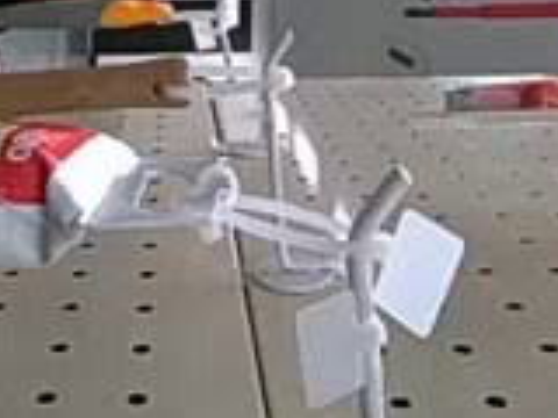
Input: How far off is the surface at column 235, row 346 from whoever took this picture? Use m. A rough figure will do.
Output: 0.27 metres
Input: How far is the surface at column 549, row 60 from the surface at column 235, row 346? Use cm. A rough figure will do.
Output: 280 centimetres
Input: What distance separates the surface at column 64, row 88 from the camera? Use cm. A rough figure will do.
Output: 27 centimetres
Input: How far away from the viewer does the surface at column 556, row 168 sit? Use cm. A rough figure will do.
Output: 46 centimetres
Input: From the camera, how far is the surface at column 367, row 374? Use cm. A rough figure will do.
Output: 15 centimetres
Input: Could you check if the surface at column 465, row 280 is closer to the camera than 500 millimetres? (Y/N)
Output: Y
